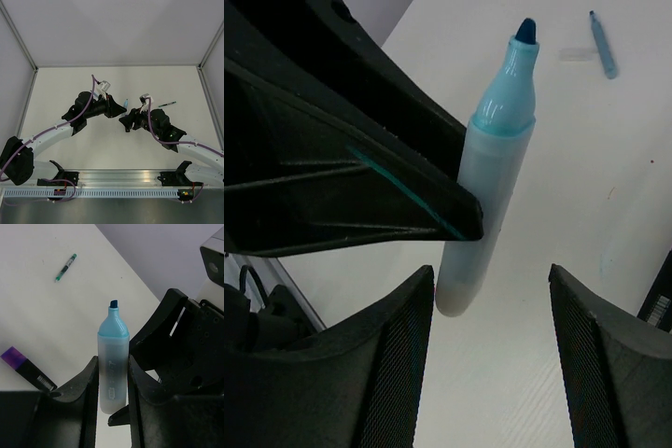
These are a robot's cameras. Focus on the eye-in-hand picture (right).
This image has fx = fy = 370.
[request] How far are the fingers' ends from the slim bluish cap at (602,47)? Reply in plain English.
[reply] Distance from the fingertips to the slim bluish cap at (602,47): 341 millimetres.
